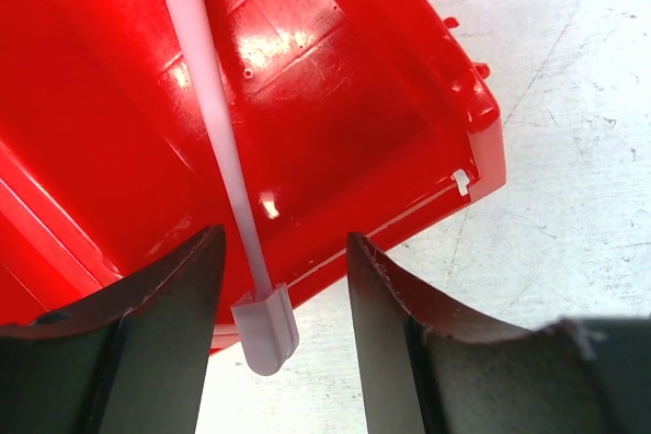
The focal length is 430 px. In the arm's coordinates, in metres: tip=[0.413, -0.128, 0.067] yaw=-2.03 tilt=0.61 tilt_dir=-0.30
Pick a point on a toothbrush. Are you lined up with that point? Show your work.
Toothbrush: at (264, 320)
Where the gripper would land, going straight down: (300, 195)
Error right in the image ≈ -0.006 m
Error up in the image ≈ -0.026 m
Image right, in the arm's axes = (cos(yaw), sin(yaw)) = (cos(-2.03), sin(-2.03)) = (-0.443, -0.896)
Image up, in the arm's axes = (-sin(yaw), cos(yaw)) = (0.896, -0.443)
Move = error right × image right + error up × image up = -0.006 × (-0.443, -0.896) + (-0.026) × (0.896, -0.443) = (-0.021, 0.017) m
New position = tip + move = (0.413, -0.128) + (-0.021, 0.017) = (0.392, -0.111) m
Distance to move = √((-0.021)² + 0.017²) = 0.027 m
Lined up (within 0.02 m)? 0.027 ≥ 0.02, so no
